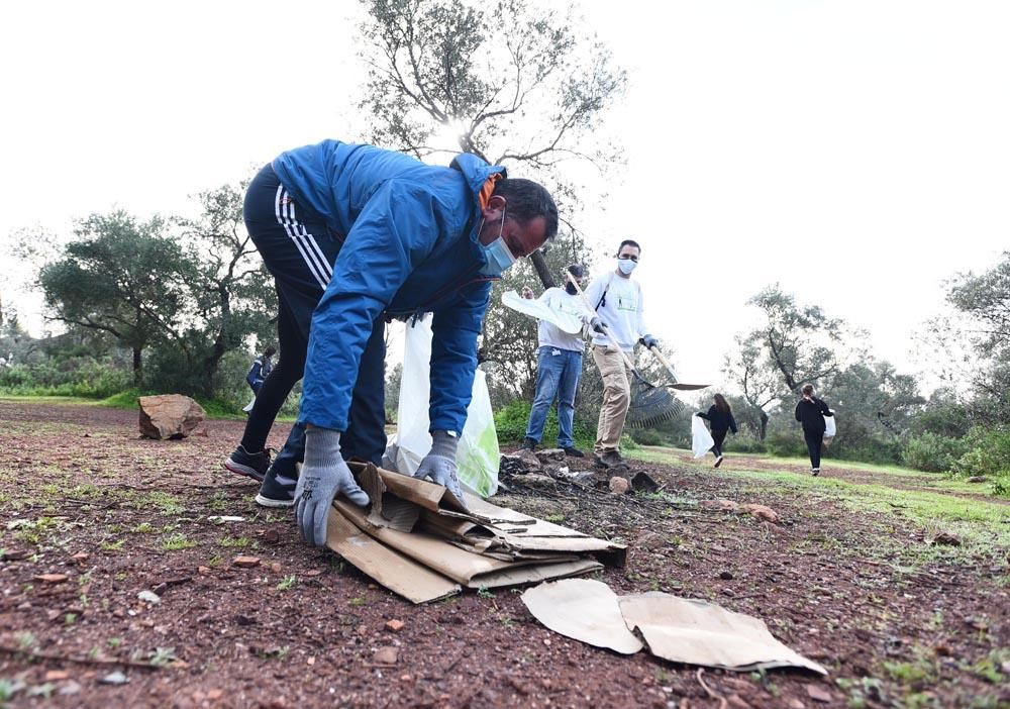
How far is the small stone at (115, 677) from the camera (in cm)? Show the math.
Endpoints: (98, 679), (129, 679)
True size: about 5.7 cm
Size in pixels = 129 - 98 = 31 px
Focal length: about 590 px
Distance from the camera = focal length * true size / size in pixels = 590 * 5.7 / 31 = 108.5 cm
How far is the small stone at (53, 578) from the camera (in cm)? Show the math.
Endpoints: (34, 578), (68, 578)
True size: about 8.6 cm
Size in pixels = 68 - 34 = 34 px
Distance from the camera = focal length * true size / size in pixels = 590 * 8.6 / 34 = 149.2 cm
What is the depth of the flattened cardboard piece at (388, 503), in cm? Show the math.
Endpoints: (357, 474), (413, 530)
True size: about 26.6 cm
Size in pixels = sqrt((413 - 357)^2 + (530 - 474)^2) = 79 px
Distance from the camera = focal length * true size / size in pixels = 590 * 26.6 / 79 = 198.7 cm
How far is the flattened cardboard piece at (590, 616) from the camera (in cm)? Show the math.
Endpoints: (521, 600), (640, 639)
True size: about 34.0 cm
Size in pixels = sqrt((640 - 521)^2 + (639 - 600)^2) = 125 px
Distance from the camera = focal length * true size / size in pixels = 590 * 34.0 / 125 = 160.5 cm
